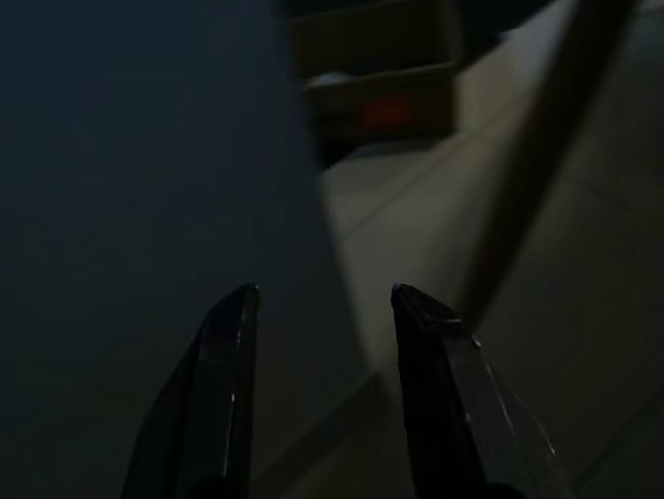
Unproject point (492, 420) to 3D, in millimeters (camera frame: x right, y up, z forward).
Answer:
(20, -22, 75)

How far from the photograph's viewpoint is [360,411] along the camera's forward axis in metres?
0.787

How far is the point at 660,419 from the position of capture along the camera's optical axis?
0.792 metres

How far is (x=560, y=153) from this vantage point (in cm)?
44.1

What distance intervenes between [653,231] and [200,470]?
99.4cm

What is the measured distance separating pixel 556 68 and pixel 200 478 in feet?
1.287

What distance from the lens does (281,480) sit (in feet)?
2.446

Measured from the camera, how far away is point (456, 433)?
7.5 cm

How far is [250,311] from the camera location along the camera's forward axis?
9.9 centimetres

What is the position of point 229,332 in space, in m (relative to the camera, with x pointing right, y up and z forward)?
(-0.016, -0.013, 0.090)

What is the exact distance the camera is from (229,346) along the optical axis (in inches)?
3.43

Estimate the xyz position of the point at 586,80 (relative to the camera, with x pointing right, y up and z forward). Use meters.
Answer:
(0.168, 0.112, 0.385)

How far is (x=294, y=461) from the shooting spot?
73.7cm

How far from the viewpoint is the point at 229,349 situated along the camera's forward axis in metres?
0.086
